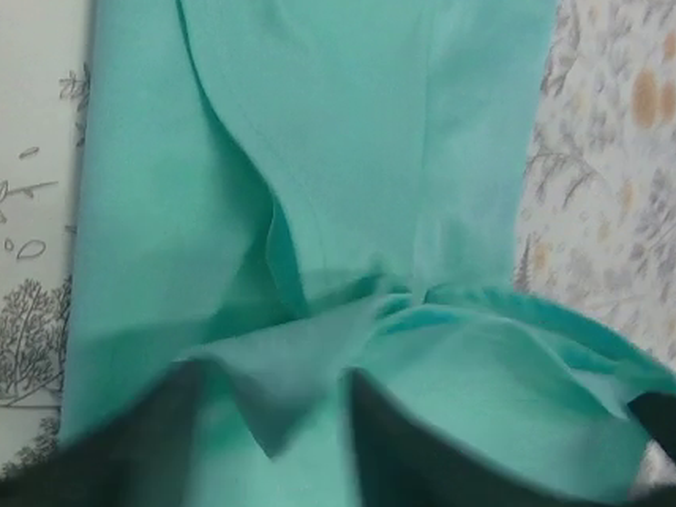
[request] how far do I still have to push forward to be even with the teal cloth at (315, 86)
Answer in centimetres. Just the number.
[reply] 13.3
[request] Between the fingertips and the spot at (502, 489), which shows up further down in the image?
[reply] The spot at (502, 489)
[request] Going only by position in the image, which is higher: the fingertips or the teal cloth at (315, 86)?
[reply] The teal cloth at (315, 86)
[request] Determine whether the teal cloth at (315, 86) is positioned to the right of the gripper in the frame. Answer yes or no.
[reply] Yes
